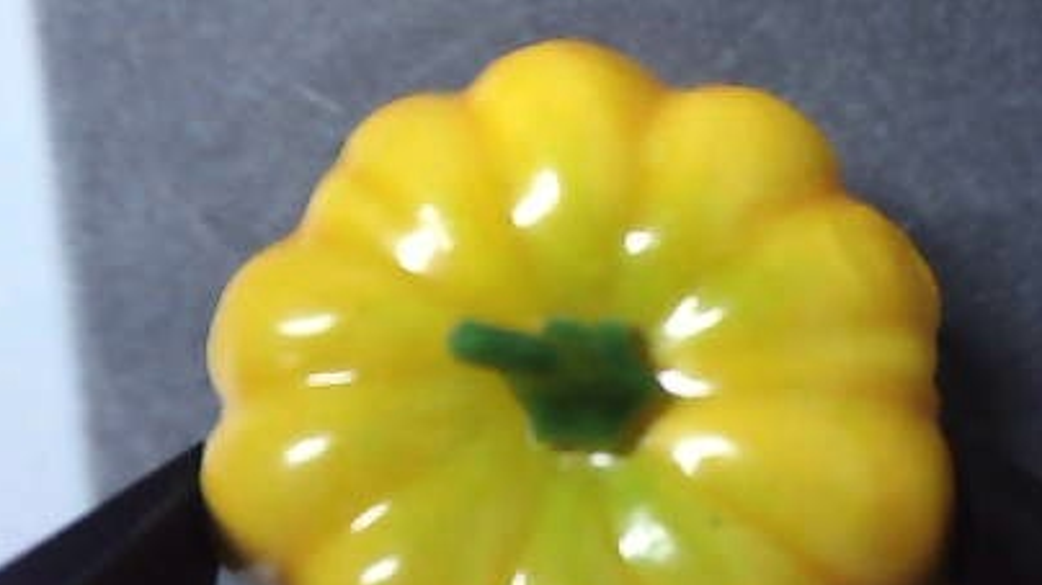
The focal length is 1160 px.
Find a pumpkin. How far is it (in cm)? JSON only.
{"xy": [584, 411], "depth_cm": 10.3}
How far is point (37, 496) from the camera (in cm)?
16.7
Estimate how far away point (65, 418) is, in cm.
17.1
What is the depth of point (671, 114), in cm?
11.6
